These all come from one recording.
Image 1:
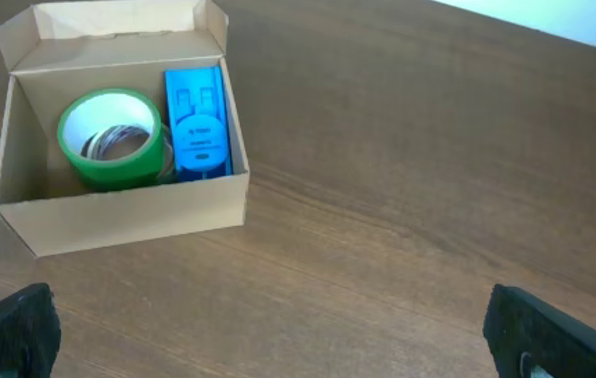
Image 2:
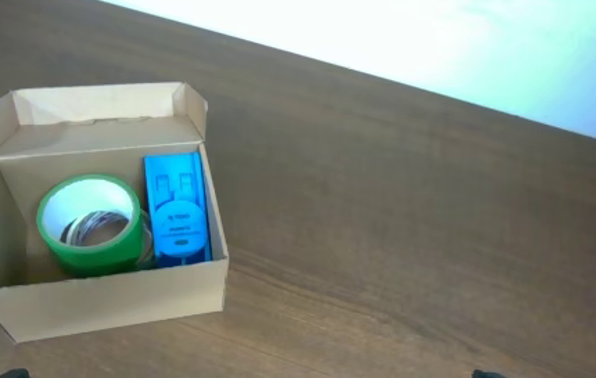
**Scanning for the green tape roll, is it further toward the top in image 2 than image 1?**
no

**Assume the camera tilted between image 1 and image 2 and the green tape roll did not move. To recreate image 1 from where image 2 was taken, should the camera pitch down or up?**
down

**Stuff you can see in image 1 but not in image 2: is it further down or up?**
down

